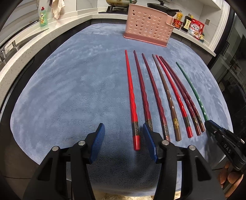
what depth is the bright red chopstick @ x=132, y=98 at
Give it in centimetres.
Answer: 15.3
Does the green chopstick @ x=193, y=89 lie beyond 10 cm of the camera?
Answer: Yes
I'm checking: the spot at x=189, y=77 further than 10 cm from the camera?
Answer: Yes
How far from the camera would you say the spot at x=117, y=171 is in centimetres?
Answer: 9.4
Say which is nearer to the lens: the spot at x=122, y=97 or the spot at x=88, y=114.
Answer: spot at x=88, y=114
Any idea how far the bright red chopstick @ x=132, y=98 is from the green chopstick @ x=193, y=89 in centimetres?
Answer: 18.1
